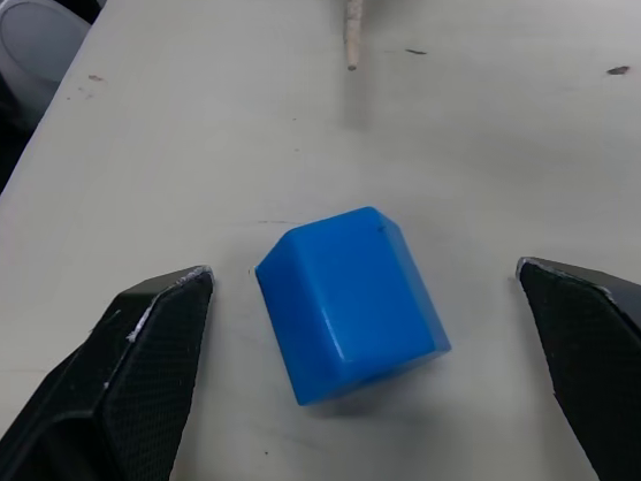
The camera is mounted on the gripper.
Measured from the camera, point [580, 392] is 7.7cm away.
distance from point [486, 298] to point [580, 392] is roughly 2.9cm
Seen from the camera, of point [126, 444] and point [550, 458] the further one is point [550, 458].
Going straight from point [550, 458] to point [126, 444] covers 7.7cm.
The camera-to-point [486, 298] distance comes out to 10.1cm.
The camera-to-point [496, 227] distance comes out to 10.9cm.
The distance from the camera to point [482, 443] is 8.8cm.
